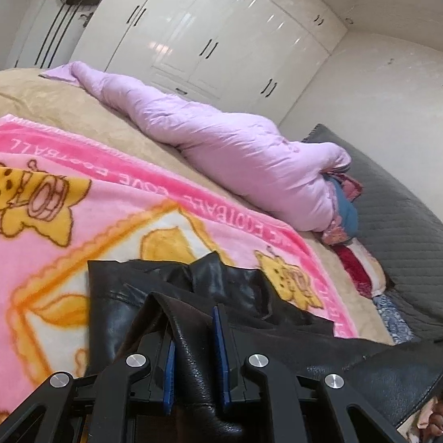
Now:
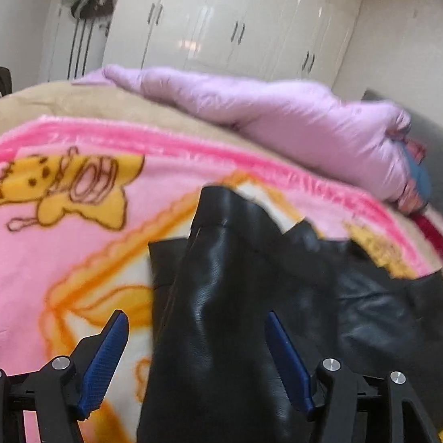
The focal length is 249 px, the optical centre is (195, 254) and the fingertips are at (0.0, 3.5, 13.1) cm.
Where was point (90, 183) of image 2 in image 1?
[45, 201]
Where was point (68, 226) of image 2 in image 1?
[25, 239]
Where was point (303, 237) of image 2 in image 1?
[209, 267]
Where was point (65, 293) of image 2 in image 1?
[25, 295]
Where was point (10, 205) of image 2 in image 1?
out of view
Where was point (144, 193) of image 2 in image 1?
[87, 215]
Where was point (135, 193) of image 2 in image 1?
[80, 214]
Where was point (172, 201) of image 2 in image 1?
[109, 225]
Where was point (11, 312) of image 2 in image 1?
out of view
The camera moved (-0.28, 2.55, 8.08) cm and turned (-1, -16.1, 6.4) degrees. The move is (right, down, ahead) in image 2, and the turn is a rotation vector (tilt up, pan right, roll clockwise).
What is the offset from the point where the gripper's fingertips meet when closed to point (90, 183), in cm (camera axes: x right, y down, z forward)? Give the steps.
In image 1: (45, 201)
Lens distortion: too large to triangulate
Depth by eye ≈ 30.2 cm
Right of the camera ≈ -14.0 cm
Down from the camera ≈ -9.5 cm
Offset = (right, down, depth) - fingertips = (-14.0, -9.5, 30.2) - (0.0, 3.5, 13.1) = (-14.0, -13.0, 17.1) cm
Between the fingers? no
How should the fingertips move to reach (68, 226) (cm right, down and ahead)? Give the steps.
In image 1: (25, 239)
Lens distortion: too large to triangulate
Depth by eye ≈ 24.1 cm
Right of the camera ≈ -13.7 cm
Down from the camera ≈ -3.0 cm
Offset = (right, down, depth) - fingertips = (-13.7, -3.0, 24.1) - (0.0, 3.5, 13.1) = (-13.7, -6.5, 11.0) cm
Between the fingers? no
